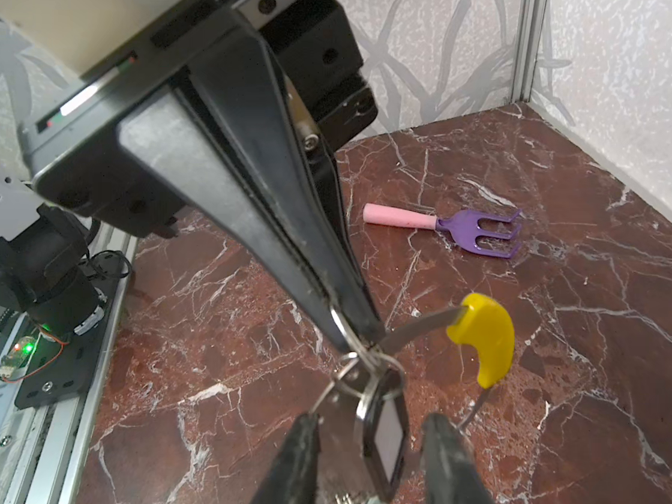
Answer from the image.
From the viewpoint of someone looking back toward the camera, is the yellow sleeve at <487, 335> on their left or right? left
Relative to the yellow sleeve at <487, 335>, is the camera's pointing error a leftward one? yes
